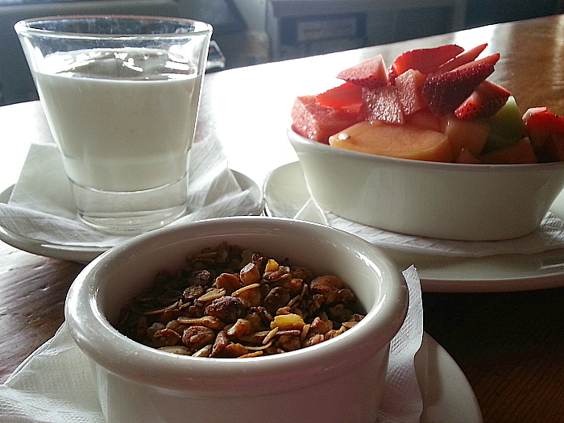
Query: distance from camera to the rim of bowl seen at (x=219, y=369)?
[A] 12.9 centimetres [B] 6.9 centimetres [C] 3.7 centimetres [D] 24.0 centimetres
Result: D
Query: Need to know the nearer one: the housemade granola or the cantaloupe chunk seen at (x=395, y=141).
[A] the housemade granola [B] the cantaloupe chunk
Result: A
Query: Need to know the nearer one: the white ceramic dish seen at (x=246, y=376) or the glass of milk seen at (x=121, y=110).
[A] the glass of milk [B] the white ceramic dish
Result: B
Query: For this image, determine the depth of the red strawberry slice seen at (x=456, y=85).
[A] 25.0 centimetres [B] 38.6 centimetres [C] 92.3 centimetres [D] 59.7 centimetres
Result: B
